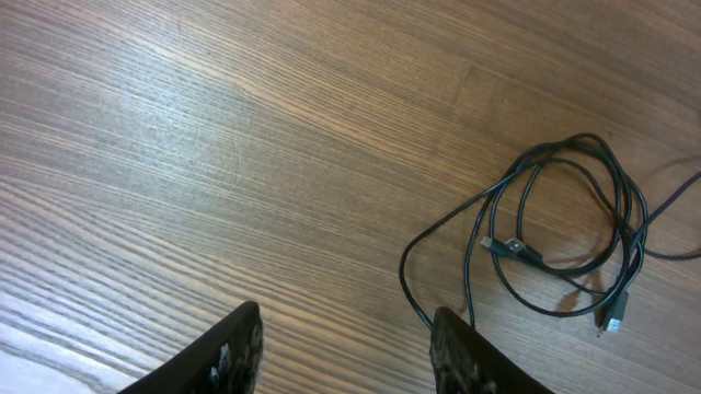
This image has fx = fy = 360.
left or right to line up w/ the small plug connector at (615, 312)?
right
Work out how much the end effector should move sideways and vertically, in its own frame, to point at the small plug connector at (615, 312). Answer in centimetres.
23.0 right, 15.2 down
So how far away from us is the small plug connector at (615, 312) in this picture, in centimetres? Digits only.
30.6
